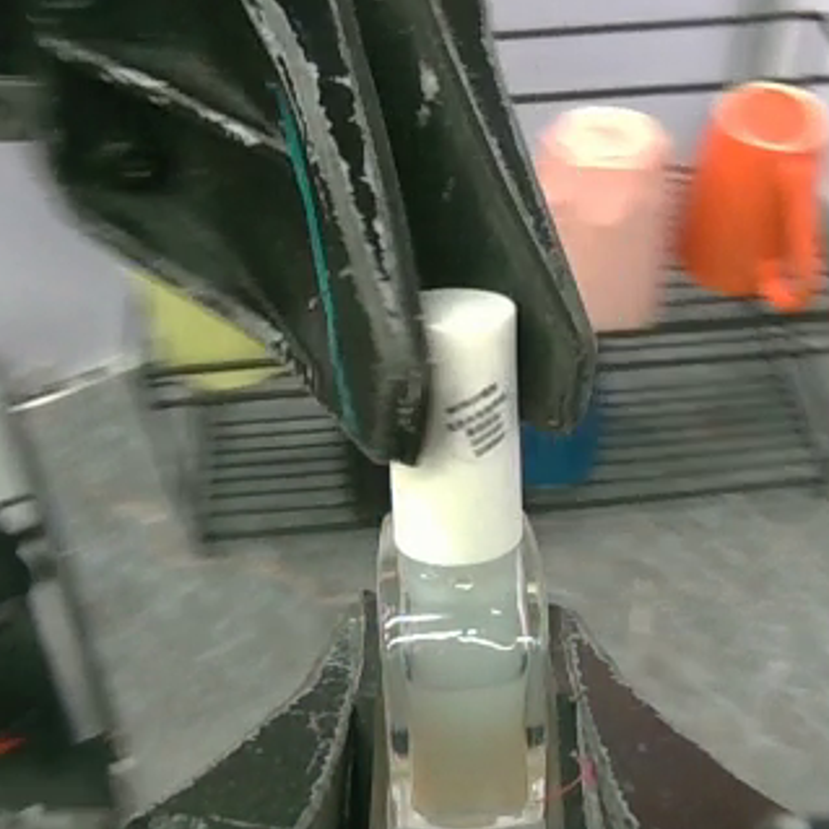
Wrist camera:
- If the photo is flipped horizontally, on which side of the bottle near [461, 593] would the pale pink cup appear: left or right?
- Left.
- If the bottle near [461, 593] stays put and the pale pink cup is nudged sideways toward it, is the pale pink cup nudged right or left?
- Left.
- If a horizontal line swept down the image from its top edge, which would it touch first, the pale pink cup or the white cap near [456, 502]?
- The pale pink cup.
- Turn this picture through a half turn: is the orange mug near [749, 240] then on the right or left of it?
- Left.
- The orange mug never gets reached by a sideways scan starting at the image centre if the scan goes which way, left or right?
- Left.
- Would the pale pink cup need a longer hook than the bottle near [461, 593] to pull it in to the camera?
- Yes.
